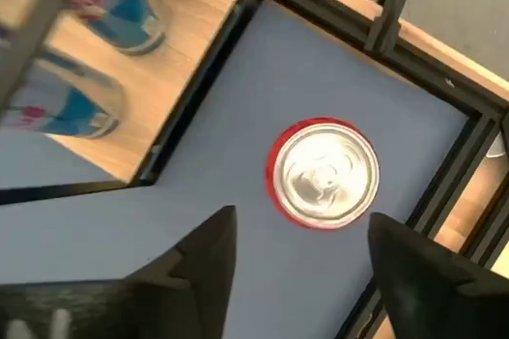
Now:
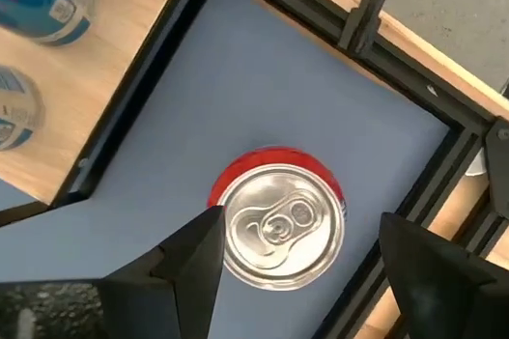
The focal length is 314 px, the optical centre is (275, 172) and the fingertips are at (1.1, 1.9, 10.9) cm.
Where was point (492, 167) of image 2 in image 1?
out of view
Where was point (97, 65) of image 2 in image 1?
[171, 70]
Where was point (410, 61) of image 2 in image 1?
[428, 58]
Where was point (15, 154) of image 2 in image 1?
[104, 142]
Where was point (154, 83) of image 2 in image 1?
[209, 85]
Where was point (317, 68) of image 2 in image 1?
[346, 69]
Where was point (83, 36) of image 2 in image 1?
[160, 46]
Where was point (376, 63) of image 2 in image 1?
[398, 61]
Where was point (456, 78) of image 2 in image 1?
[470, 71]
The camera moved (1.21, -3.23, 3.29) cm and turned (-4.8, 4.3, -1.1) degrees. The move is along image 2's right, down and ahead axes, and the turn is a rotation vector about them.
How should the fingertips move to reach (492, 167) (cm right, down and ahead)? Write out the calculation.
Match in image 1: out of view, so can't triangulate
Depth ≈ 22.0 cm
Right of the camera ≈ 15.4 cm
Down from the camera ≈ -0.3 cm
From the fingertips = (right, down, depth) - fingertips = (15.4, -0.3, 22.0) - (1.1, 1.9, 10.9) = (14.3, -2.2, 11.1) cm
Between the fingers? no
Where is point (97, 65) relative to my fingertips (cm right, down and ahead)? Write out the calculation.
Match in image 1: (171, 70)
Lens distortion: small
Corrected for the turn = (171, 70) rotated by (4.8, -4.3, 1.1) degrees = (143, 34)
Shift in x = 143 - 97 = 46 px
Pixels from centre = 143 - 275 = -132 px
Depth = (focal length · move right - pixels from centre · move ahead) / shift = (314 · 1.21 - (-132) · 3.29) / 46 = (379.94 - (-434.28)) / 46 = 814.22 / 46 = 17.7 cm
Right of the camera ≈ -10.2 cm
Down from the camera ≈ -6.1 cm
From the fingertips = (right, down, depth) - fingertips = (-10.2, -6.1, 17.7) - (1.1, 1.9, 10.9) = (-11.3, -8.0, 6.8) cm
Between the fingers? no
